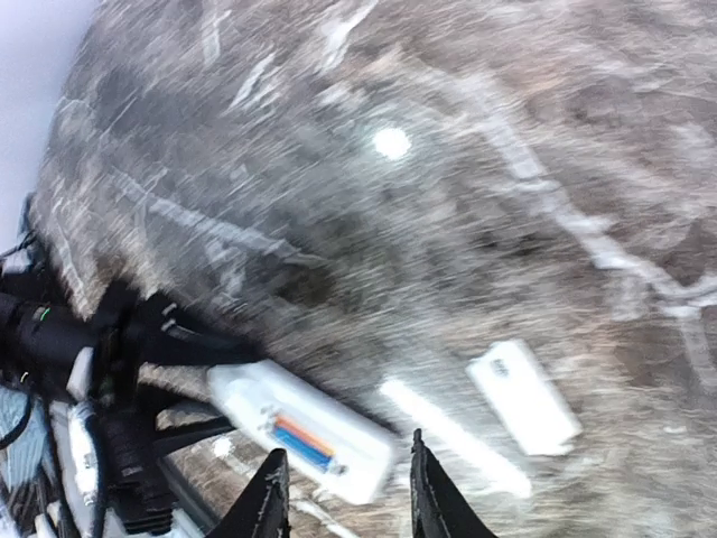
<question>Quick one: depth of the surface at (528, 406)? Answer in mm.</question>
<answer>I'd say 163 mm.</answer>
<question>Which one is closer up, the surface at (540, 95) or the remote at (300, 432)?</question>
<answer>The surface at (540, 95) is nearer.</answer>
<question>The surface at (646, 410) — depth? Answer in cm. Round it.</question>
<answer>Roughly 13 cm from the viewpoint.</answer>
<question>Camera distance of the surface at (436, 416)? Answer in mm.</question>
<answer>I'd estimate 186 mm.</answer>
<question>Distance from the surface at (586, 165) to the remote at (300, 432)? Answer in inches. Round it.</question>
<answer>Around 8 in.</answer>
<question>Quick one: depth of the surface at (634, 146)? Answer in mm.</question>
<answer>135 mm or so.</answer>
